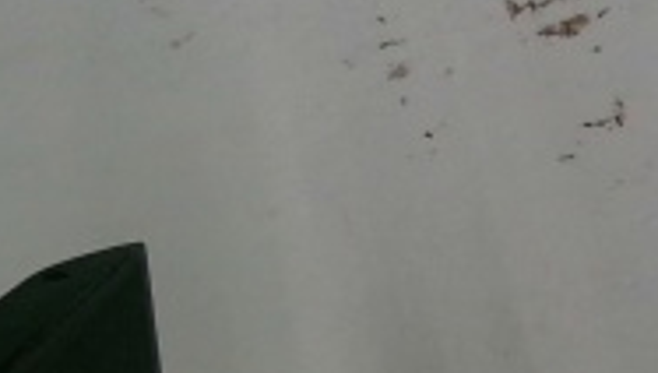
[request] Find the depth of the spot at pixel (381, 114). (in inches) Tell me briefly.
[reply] 9.1in from the camera.
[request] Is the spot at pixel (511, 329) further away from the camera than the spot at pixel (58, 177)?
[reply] no
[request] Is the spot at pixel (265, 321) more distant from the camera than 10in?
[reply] no
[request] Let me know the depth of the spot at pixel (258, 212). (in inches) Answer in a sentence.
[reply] The camera is 8.9in from the spot at pixel (258, 212).
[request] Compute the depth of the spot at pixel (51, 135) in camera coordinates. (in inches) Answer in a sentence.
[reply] Its depth is about 9.5in.
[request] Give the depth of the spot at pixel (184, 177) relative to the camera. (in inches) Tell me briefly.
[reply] Somewhere near 9.1in.
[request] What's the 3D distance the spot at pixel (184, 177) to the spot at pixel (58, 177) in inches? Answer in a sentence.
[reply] It comes to 1.4in.
